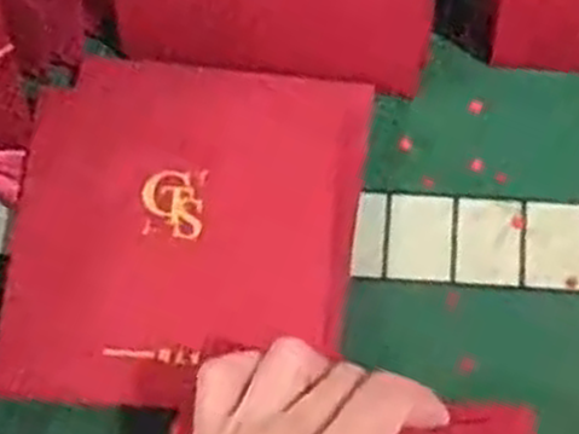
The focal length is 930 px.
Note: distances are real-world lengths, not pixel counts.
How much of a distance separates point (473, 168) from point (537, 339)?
0.08m

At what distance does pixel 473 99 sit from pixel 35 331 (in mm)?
225

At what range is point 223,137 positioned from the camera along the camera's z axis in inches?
16.64

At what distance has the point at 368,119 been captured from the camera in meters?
0.43

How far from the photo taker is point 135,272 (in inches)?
16.16

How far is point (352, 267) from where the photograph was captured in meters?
0.42

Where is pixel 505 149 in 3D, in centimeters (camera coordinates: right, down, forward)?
(10.1, -3.2, 42.9)

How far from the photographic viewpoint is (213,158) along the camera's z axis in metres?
0.42

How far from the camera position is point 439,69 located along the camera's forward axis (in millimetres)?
450

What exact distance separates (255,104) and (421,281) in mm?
110

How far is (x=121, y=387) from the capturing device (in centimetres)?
40.0

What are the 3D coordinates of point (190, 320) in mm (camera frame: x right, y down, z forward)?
(-42, 45, 405)

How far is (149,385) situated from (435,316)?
0.13m

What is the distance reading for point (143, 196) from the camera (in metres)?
0.42

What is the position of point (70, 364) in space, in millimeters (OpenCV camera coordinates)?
(-91, 62, 400)

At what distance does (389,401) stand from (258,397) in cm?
4.8

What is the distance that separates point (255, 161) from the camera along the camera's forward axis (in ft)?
1.37
